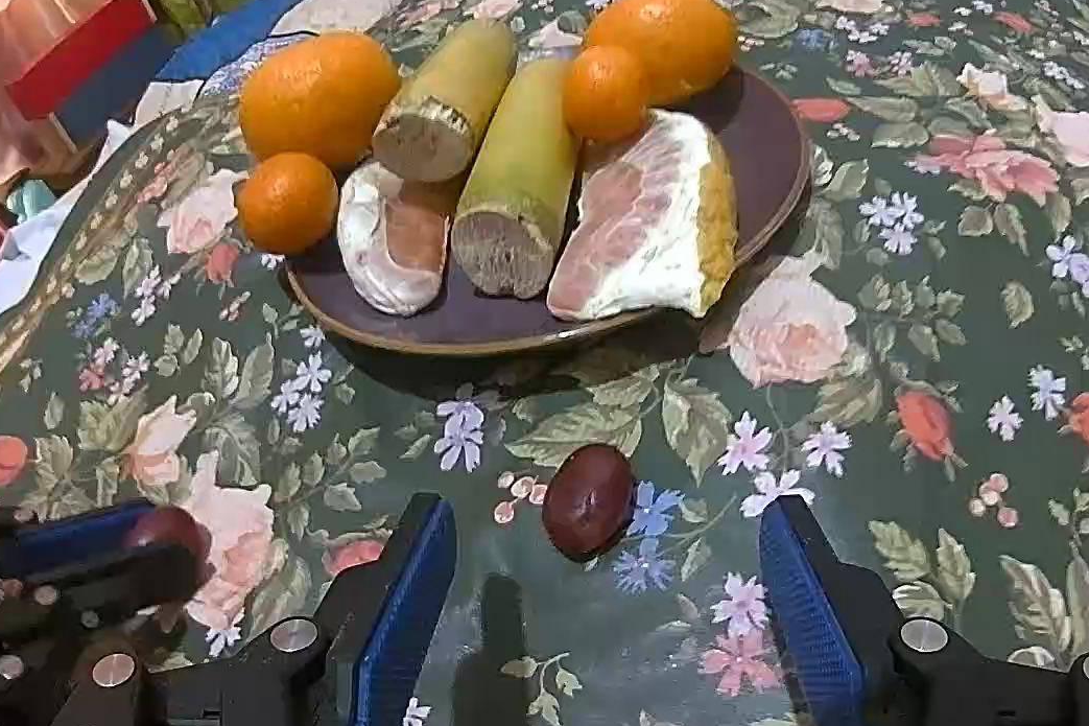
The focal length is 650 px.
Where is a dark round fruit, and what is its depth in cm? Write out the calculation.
Pixel: (584, 511)
Edge pixels: (557, 547), (620, 453)
Size in pixels = √((620 - 557)² + (547 - 453)²) = 113 px
Actual size ≈ 2.6 cm
Depth = focal length × actual size / size in pixels = 650 × 2.6 / 113 = 15.0 cm
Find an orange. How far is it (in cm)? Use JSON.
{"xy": [288, 200], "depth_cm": 19.0}
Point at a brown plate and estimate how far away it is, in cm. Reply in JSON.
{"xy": [753, 120], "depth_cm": 22.4}
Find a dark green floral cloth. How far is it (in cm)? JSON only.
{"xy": [1019, 360], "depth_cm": 16.0}
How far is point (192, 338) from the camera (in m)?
0.22
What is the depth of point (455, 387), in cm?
18.8
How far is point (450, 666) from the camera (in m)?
0.13
